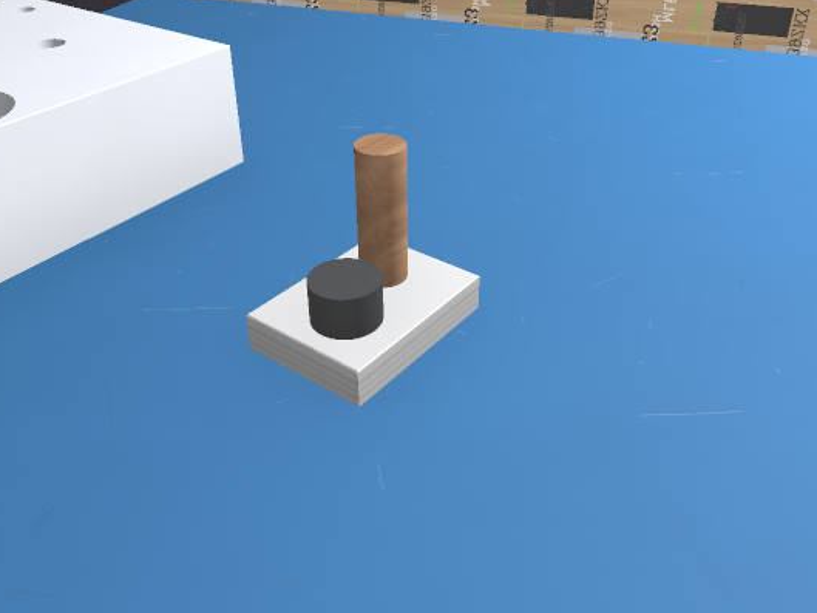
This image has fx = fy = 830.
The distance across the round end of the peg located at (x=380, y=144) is 19 mm.
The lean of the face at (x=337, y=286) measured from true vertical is 90°.
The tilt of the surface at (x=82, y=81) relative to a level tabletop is 0°.
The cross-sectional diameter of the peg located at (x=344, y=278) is 27 mm.
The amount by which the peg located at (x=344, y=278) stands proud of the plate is 17 mm.
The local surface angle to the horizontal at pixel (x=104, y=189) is 90°.
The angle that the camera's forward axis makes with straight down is 55°.
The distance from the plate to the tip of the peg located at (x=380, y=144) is 57 mm.
